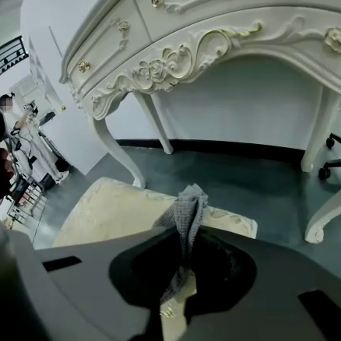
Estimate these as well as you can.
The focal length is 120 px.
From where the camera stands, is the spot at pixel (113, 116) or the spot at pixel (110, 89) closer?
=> The spot at pixel (110, 89).
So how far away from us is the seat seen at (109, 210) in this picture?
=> 17.9 cm.
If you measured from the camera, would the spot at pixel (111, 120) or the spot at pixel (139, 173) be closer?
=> The spot at pixel (139, 173).
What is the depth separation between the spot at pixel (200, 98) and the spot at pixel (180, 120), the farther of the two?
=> 18.5 cm.
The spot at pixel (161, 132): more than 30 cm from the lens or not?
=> Yes.
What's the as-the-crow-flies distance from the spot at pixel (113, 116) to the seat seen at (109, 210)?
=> 124.2 cm.
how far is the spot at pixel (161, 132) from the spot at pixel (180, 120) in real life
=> 15.5 cm.
